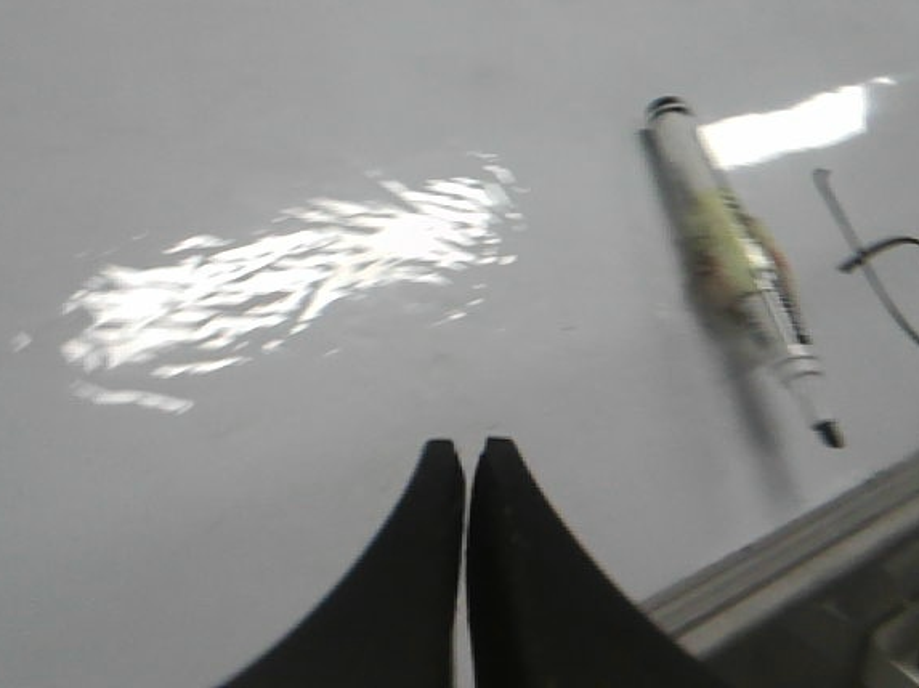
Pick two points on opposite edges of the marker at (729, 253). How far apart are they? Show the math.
True span ≈ 12.7 cm
Endpoints: (648, 126), (836, 422)
Span in the image = √((836 − 648)² + (422 − 126)²) = 351 px
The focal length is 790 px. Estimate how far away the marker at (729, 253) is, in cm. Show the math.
Depth = focal length × true span / span in the image = 790 × 12.7 / 351 = 28.6 cm
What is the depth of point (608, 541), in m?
0.222
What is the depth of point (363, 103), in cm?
27.2
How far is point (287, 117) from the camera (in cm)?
25.8
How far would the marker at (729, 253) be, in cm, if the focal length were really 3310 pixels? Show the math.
Depth = focal length × true span / span in the image = 3310 × 12.7 / 351 = 119.8 cm
